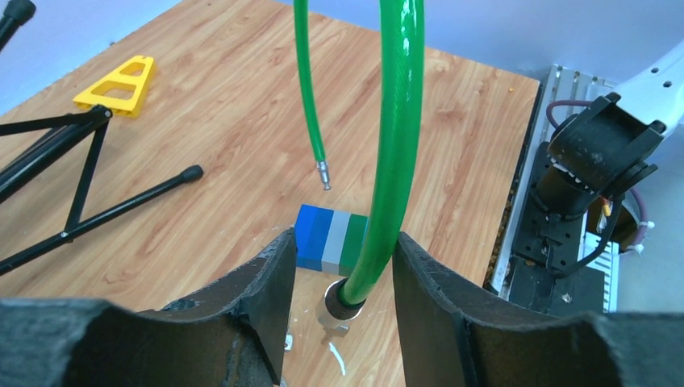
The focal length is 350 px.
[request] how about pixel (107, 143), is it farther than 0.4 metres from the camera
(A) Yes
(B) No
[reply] (A)
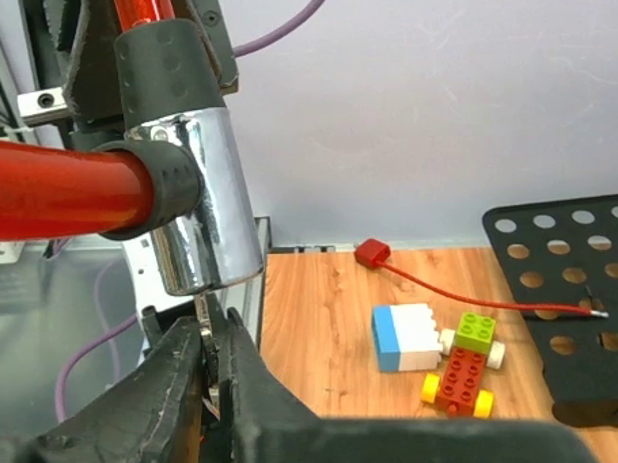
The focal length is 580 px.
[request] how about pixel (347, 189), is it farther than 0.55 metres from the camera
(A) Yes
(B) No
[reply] (A)
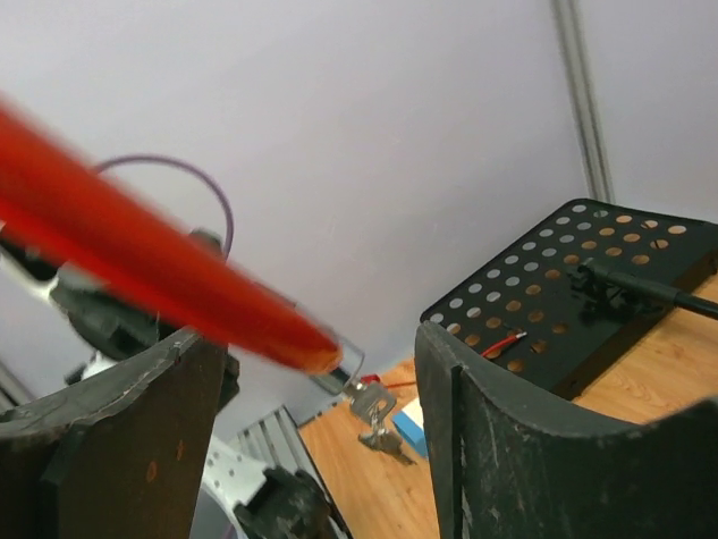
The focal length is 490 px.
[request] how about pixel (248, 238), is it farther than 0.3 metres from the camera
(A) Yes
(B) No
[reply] (A)
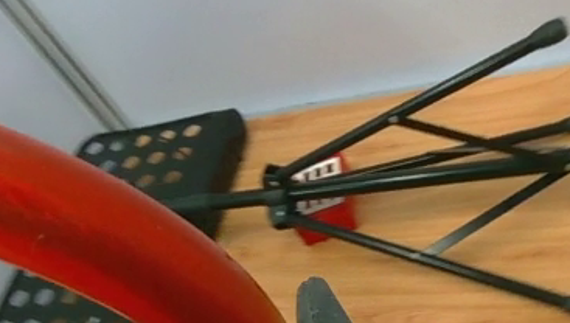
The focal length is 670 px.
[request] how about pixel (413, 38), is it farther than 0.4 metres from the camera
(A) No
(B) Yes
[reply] (B)
